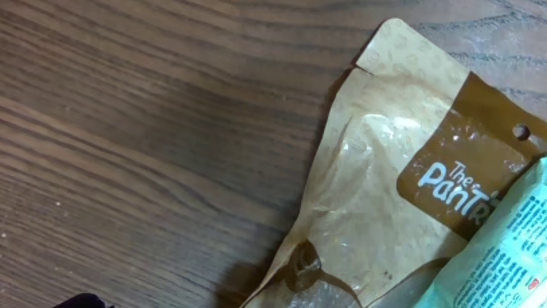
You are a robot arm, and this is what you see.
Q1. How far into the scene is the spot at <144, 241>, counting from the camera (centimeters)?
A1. The z-distance from the camera to the spot at <144, 241> is 23.0 cm.

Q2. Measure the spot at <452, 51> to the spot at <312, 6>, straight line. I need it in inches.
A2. The segment joining the spot at <452, 51> and the spot at <312, 6> has a length of 2.5 in.

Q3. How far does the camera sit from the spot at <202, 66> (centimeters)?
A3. Seen from the camera, the spot at <202, 66> lies at a depth of 20.6 cm.

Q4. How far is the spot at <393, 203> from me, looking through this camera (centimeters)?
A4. The camera sees the spot at <393, 203> at a depth of 18.0 cm.

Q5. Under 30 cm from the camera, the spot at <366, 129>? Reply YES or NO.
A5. YES.

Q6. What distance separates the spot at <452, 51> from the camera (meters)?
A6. From where the picture was taken, the spot at <452, 51> is about 0.185 m away.

